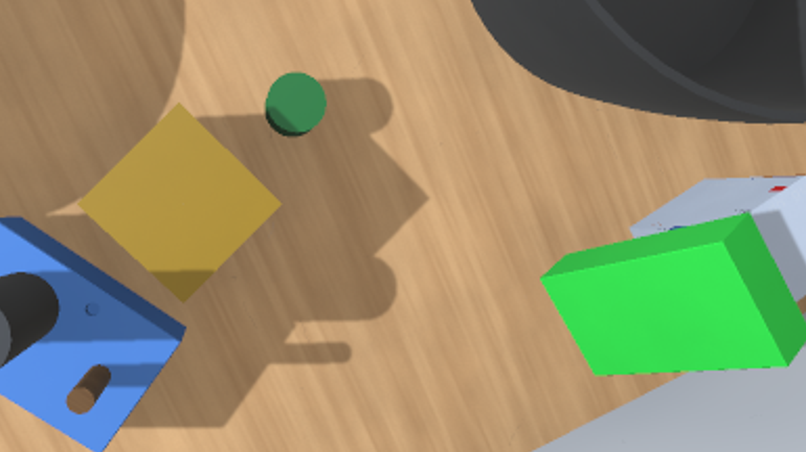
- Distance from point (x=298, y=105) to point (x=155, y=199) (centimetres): 7.3
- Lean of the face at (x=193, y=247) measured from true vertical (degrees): 90
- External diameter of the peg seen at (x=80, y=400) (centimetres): 0.9
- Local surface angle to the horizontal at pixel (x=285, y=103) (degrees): 0
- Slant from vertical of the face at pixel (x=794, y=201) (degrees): 90
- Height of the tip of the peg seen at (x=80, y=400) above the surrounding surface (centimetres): 3.9
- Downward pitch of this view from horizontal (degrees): 77
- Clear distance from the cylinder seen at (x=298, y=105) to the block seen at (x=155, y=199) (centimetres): 2.3
